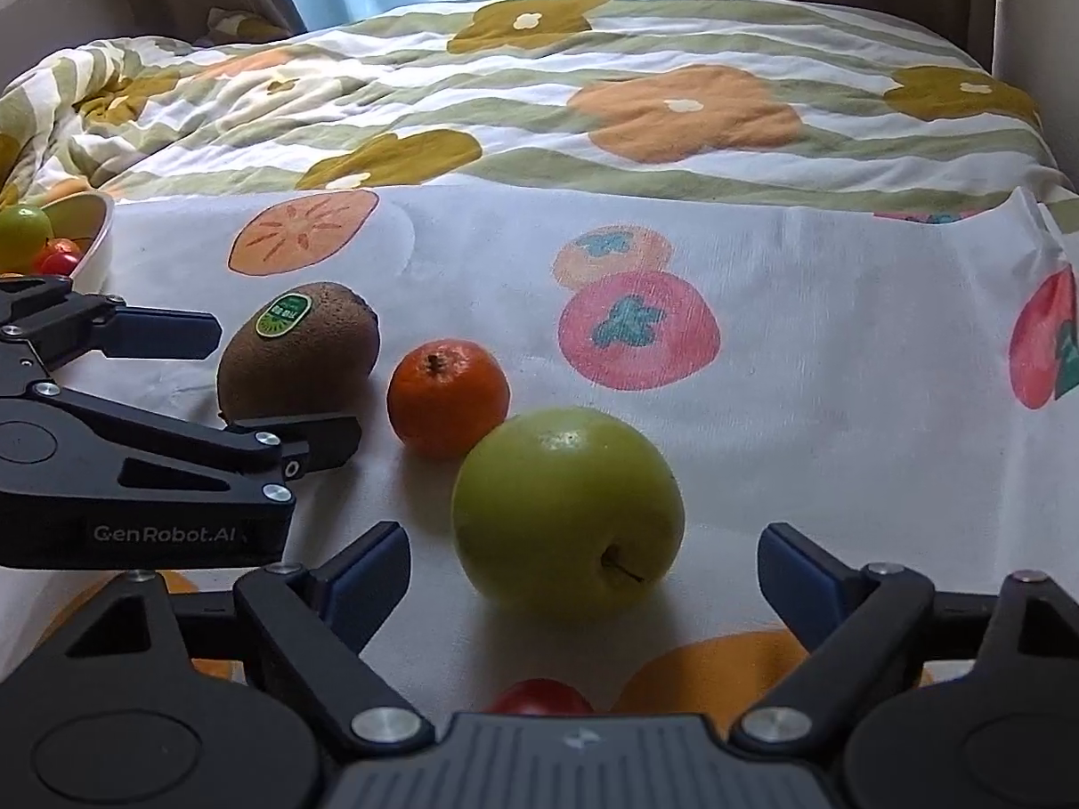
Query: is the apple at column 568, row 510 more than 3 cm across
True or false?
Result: true
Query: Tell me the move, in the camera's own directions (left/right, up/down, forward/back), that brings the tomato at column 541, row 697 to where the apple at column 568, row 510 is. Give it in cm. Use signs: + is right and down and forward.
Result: (0.6, -4.5, -1.2)
